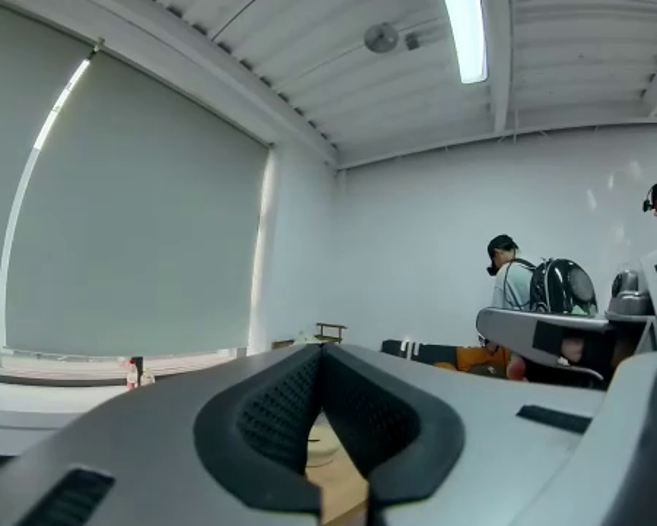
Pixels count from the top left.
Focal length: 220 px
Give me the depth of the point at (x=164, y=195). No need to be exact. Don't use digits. One hundred forty centimetres
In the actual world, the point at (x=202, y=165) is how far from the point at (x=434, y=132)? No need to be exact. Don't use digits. Two hundred sixty-nine centimetres
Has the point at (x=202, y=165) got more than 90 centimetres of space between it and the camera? Yes
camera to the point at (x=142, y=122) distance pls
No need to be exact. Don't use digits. One hundred sixteen centimetres
